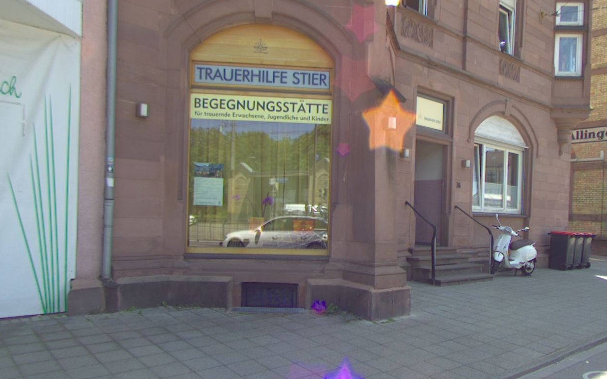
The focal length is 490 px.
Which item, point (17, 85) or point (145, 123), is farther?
point (145, 123)

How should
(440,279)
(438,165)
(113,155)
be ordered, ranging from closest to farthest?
(113,155), (440,279), (438,165)

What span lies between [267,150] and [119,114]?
7.01 ft

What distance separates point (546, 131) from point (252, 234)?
1017 cm

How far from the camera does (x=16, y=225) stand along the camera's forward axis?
579 centimetres

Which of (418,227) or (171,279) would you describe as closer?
(171,279)

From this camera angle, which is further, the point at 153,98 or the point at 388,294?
the point at 153,98

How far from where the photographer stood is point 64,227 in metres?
6.10

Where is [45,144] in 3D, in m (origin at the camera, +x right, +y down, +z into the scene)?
(-3.05, -0.51, 6.01)

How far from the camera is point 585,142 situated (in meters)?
20.2

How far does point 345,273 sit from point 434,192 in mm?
5322

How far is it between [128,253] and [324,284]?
2.65 metres

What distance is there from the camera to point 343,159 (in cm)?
703

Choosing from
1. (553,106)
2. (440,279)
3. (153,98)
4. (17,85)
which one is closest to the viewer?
(17,85)

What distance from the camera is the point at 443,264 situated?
9.98 meters

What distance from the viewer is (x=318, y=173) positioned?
7.61 m

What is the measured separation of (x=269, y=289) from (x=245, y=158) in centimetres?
199

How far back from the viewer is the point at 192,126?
7.64 meters

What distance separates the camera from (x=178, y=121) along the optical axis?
697 cm

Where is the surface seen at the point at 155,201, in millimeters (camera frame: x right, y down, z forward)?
(-2032, 159, 6817)

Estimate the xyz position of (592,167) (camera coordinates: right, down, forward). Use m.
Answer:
(12.06, -0.90, 19.87)

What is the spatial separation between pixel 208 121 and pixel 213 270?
7.44 feet

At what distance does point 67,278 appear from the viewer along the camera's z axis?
240 inches
